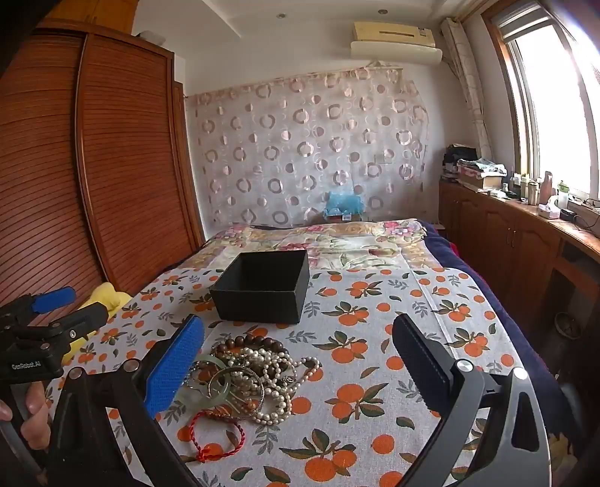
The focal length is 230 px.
The distance from the camera to the point at (426, 110) comes out to 1608 mm.
Between the point at (380, 188) and the point at (191, 386), the one closer to the camera is the point at (191, 386).
Seen from the camera, the point at (323, 337) lies at a depth of 282 mm.
The range from the camera to the point at (195, 334) is 100 mm.
In the comparison between the point at (472, 315) and the point at (220, 87), the closer to the camera is the point at (472, 315).
The segment joining the point at (323, 337) and the point at (380, 188) has a length of 1984 mm.
